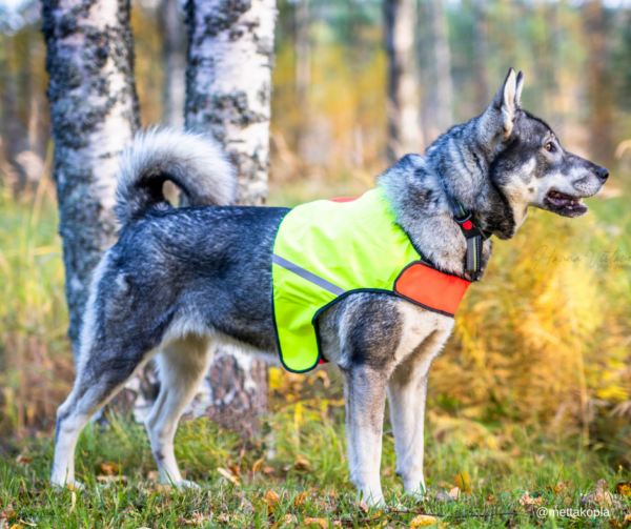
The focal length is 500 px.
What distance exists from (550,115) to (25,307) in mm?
24381

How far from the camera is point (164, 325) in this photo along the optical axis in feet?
9.37

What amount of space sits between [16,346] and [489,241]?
13.4ft

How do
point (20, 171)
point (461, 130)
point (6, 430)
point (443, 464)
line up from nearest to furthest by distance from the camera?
1. point (461, 130)
2. point (443, 464)
3. point (6, 430)
4. point (20, 171)

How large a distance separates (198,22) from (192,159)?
1099 millimetres

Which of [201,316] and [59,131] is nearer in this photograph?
[201,316]

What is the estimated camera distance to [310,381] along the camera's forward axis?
3873mm

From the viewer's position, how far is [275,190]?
10.9 meters

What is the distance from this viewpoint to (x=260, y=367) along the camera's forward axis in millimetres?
3633

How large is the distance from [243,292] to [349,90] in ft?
50.6

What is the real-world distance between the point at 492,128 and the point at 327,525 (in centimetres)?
199

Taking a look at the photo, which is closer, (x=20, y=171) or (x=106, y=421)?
(x=106, y=421)

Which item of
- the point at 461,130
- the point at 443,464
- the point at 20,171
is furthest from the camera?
the point at 20,171

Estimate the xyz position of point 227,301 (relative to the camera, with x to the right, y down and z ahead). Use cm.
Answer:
(-50, 21, 286)

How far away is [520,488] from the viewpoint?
2.63 m

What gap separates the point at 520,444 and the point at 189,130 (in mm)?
3176

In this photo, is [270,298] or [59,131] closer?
[270,298]

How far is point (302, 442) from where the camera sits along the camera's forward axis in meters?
3.50

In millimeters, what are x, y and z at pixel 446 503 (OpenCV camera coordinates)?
(623, 1136, 2381)

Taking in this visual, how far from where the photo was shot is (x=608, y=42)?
17438 mm

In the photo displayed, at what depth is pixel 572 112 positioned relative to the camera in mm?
28641

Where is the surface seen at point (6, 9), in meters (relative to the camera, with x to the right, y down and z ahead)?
(-8.18, -6.74, 13.26)

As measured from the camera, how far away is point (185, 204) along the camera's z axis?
354cm
